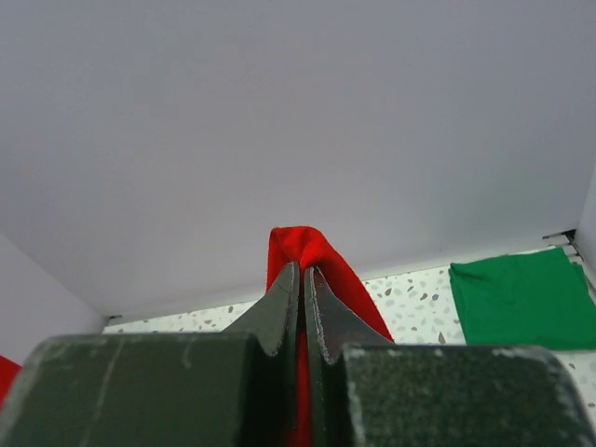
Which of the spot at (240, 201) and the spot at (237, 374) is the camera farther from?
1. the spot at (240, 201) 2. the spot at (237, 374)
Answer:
1
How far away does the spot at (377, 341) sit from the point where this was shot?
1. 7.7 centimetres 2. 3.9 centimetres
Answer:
1
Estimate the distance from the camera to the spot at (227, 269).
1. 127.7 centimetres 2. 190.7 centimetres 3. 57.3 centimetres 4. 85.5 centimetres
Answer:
4
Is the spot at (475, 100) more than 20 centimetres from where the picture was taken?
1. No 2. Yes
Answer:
2
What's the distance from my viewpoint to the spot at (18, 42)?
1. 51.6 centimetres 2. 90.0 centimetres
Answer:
1
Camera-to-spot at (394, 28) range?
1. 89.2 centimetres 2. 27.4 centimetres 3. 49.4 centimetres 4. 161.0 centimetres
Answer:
3
